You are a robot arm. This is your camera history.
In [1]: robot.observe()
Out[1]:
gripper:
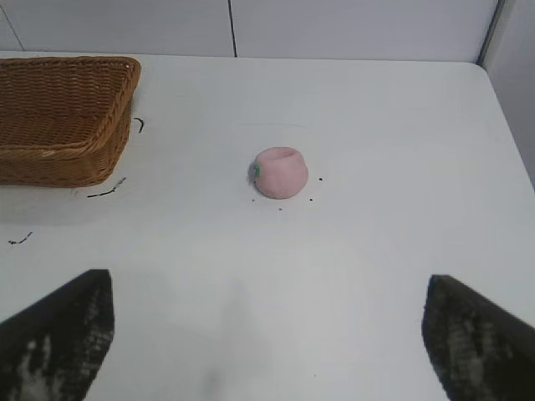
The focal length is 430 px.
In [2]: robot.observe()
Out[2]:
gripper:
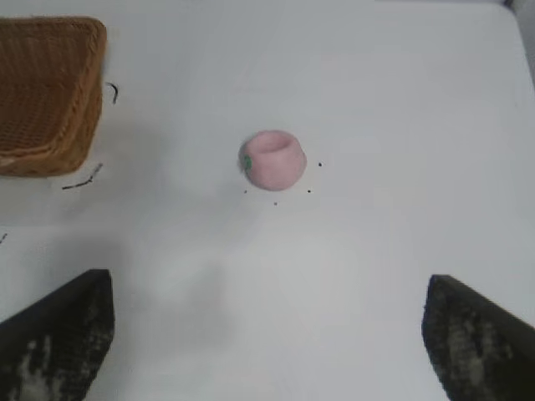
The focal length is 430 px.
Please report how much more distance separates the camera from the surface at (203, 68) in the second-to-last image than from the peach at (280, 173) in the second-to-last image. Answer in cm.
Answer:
About 22.3 centimeters further away.
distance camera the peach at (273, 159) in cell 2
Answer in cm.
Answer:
Somewhere near 40.1 centimeters.
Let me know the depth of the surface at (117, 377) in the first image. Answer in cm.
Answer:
34.5 centimeters.
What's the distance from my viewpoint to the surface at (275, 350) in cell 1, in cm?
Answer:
Approximately 35.7 centimeters.
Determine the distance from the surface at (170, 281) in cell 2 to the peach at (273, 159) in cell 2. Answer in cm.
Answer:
Best guess: 14.6 centimeters.
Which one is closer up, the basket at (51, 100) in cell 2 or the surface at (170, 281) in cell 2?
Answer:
Looks like the surface at (170, 281) in cell 2.
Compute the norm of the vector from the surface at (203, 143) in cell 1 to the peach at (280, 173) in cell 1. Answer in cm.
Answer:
Close to 14.0 centimeters.
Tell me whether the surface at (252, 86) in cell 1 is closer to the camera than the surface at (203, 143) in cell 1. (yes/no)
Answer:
no
